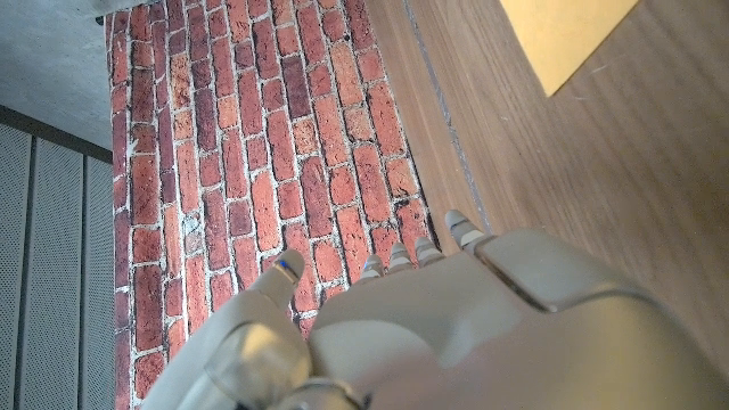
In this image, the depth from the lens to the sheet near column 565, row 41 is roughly 0.134 metres.
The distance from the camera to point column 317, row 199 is 0.617 metres.
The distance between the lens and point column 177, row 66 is 0.782 metres.
